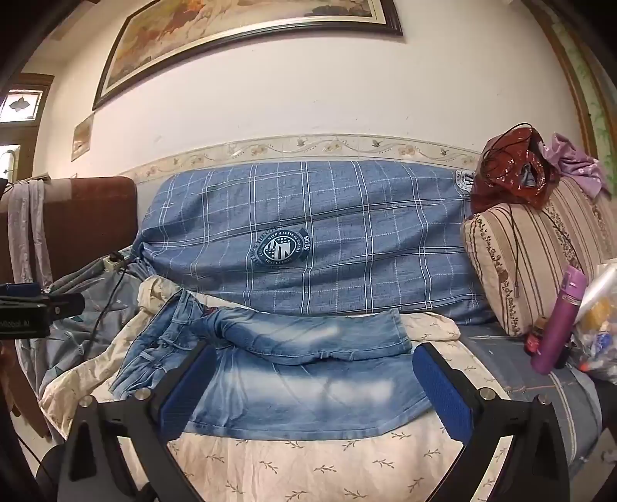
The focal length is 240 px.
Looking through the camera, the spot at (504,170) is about 424mm away.
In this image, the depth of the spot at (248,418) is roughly 283mm.
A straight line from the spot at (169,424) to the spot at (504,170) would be 736mm long.
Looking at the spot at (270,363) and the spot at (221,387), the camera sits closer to the spot at (221,387).
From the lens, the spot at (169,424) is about 60mm away.
